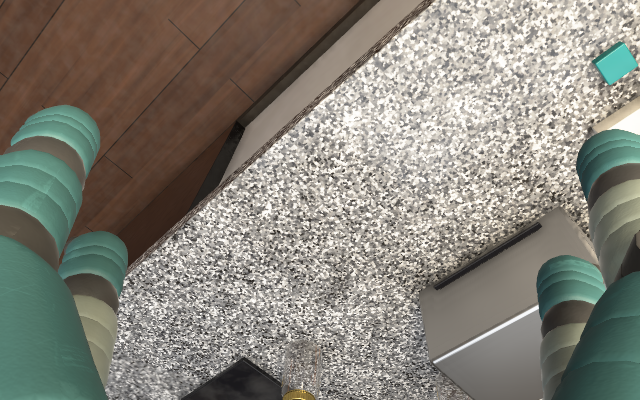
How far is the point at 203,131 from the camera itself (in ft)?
5.64

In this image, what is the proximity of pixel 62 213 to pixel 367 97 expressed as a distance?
62.6 cm

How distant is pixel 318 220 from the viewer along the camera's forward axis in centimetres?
79.6

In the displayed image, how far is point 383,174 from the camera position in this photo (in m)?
0.74

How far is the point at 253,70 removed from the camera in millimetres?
1596

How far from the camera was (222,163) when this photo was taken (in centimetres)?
135.2

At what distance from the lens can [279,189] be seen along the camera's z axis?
0.77 meters

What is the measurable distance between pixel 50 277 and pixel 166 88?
169.7cm

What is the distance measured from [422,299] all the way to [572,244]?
0.26 m

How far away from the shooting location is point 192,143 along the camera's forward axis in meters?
1.75

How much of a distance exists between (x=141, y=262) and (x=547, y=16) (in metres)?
0.74

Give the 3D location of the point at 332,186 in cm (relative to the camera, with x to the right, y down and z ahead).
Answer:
(2.0, -2.1, 76.1)

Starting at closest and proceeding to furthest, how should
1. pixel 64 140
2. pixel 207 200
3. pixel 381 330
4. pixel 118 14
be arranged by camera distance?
pixel 64 140, pixel 207 200, pixel 381 330, pixel 118 14

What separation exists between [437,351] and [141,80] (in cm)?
135.1

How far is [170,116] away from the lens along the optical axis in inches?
66.80

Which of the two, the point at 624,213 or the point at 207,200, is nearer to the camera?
the point at 624,213

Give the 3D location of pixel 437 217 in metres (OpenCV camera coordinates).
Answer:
(0.189, 0.028, 0.780)

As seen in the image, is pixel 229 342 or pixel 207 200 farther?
pixel 229 342

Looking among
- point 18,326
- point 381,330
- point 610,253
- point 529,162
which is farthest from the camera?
point 381,330

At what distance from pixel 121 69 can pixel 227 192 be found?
3.523 feet

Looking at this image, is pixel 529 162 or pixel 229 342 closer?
pixel 529 162

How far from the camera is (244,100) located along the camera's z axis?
1.65 m

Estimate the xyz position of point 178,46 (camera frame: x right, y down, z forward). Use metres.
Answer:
(-0.458, -0.497, 1.569)
